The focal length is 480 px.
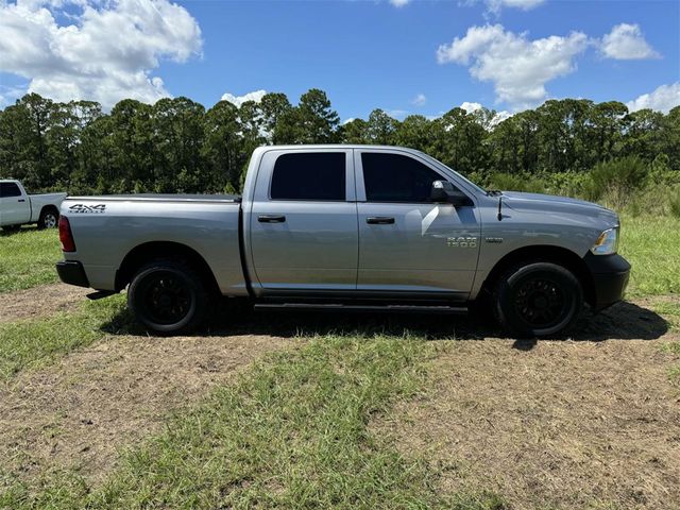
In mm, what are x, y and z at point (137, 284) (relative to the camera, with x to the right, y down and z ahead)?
(-1960, 283, 4688)

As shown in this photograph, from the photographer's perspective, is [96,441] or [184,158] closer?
[96,441]

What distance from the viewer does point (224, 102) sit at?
50625 millimetres

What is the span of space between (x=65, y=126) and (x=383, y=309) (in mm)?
51480

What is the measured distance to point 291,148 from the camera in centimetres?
472

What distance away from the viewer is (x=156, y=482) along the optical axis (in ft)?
8.39

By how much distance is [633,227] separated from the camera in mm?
11203

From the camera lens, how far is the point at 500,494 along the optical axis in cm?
248

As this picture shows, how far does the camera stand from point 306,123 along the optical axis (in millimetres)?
46969

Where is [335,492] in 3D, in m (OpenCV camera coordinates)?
(-0.02, 1.21, 2.46)

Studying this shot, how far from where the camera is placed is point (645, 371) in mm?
3906

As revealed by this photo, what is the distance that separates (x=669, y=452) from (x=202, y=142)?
5215cm

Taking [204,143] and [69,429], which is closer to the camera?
[69,429]

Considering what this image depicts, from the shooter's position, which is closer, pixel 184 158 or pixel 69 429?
pixel 69 429

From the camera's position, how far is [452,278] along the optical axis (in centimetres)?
454

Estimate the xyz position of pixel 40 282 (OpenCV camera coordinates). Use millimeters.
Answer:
(-4491, 407, 7270)

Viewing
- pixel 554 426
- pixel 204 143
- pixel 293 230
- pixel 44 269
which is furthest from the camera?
pixel 204 143

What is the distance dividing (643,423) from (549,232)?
1.80 m

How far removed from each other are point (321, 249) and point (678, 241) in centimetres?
803

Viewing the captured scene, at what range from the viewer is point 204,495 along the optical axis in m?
2.46

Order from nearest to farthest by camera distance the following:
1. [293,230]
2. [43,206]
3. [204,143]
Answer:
[293,230] → [43,206] → [204,143]

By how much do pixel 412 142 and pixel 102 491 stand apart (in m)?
52.5

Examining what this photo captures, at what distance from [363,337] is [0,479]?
2.91 m
